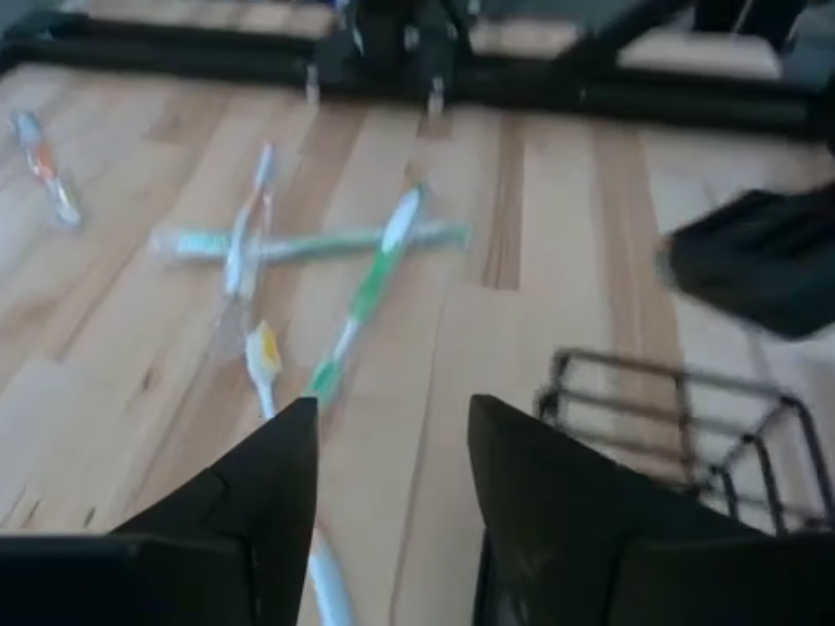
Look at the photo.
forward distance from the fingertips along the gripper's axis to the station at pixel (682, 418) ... 6 inches.
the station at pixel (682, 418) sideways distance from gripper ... 6 inches right.
